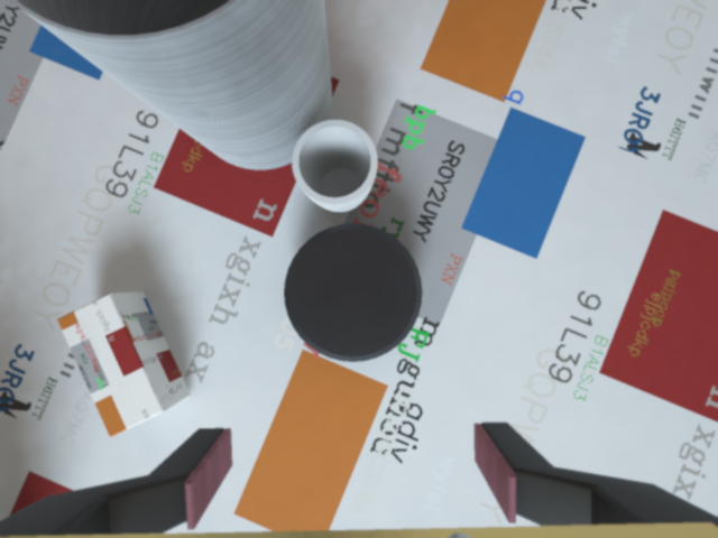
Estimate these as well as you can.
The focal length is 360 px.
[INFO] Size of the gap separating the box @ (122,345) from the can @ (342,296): 9.1 centimeters
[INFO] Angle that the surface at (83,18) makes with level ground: 88 degrees
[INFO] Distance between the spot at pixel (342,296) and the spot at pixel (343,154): 9.3 centimeters
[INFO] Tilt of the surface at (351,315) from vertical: 90 degrees
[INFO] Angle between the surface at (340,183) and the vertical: 90 degrees
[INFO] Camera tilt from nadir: 2 degrees
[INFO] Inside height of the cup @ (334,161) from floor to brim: 5.3 centimeters
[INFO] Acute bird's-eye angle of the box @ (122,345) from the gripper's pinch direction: 65 degrees
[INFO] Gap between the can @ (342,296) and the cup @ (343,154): 0.9 centimeters
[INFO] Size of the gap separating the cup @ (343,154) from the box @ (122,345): 13.4 centimeters
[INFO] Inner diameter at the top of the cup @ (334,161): 4.0 centimeters
